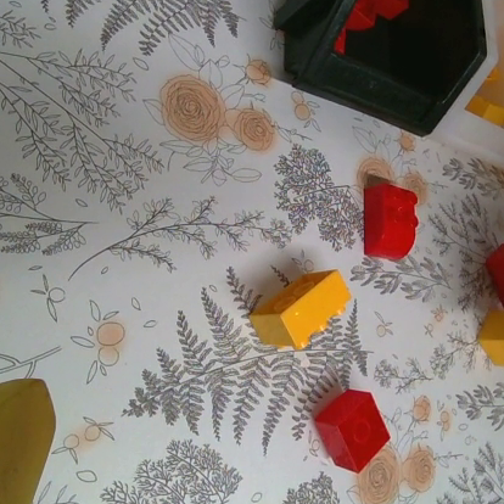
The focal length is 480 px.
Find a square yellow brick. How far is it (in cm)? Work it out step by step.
Pixel: (298, 313)
Opposite edges: (262, 341), (343, 283)
Apparent span = sqrt((343 - 262)**2 + (341 - 283)**2) = 100 px
Real span ~ 5.5 cm
Depth = focal length * real span / apparent span = 480 * 5.5 / 100 = 26.4 cm
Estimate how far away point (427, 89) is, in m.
0.334
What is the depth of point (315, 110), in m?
0.323
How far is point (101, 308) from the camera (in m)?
0.221
